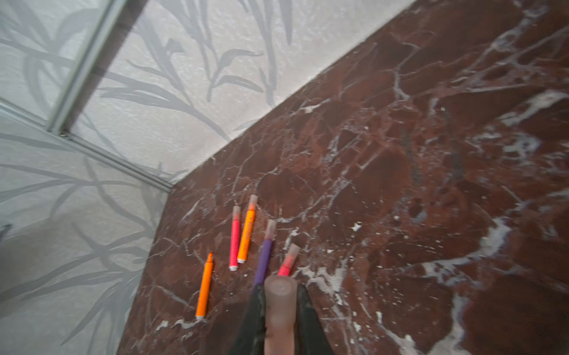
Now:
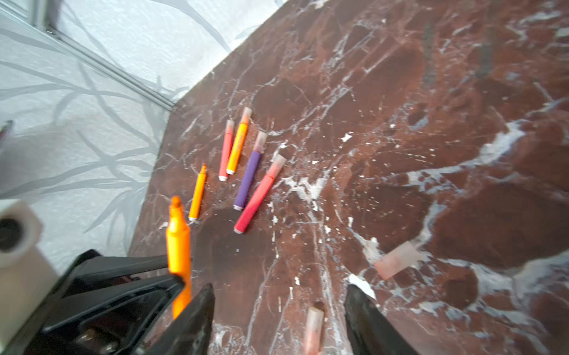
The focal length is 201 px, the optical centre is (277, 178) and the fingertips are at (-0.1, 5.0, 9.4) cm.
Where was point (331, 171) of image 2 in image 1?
[348, 261]
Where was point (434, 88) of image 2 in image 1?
[424, 185]
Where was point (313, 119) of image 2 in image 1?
[321, 208]
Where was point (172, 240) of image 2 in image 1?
out of view
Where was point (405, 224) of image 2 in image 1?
[435, 318]
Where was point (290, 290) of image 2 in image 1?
out of view
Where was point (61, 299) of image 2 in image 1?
out of view
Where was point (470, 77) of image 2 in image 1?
[450, 178]
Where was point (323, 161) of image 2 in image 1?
[338, 250]
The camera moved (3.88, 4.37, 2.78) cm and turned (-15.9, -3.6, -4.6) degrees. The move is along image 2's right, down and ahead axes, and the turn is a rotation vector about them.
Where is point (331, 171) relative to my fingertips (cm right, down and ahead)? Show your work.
In image 1: (348, 261)
Lens distortion: small, but non-square pixels can throw off triangulation
Depth by eye ≈ 25.3 cm
Right of the camera = (x − centre x) × depth / focal length = (331 − 277) × 25.3 / 201 = 6.8 cm
Down from the camera = (y − centre y) × depth / focal length = (171 − 178) × 25.3 / 201 = -0.9 cm
Offset = (right, down, depth) − fingertips = (6.8, -0.9, 25.3) − (-0.1, 5.0, 9.4) = (6.9, -5.9, 15.9) cm
Would closing now pinch that exact spot? no
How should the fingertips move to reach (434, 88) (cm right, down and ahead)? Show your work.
In image 1: (424, 185)
Lens distortion: small, but non-square pixels can throw off triangulation
Depth by eye ≈ 20.6 cm
Right of the camera ≈ 16.3 cm
Down from the camera ≈ -8.8 cm
Offset = (right, down, depth) − fingertips = (16.3, -8.8, 20.6) − (-0.1, 5.0, 9.4) = (16.4, -13.8, 11.2) cm
Would closing now pinch that exact spot? no
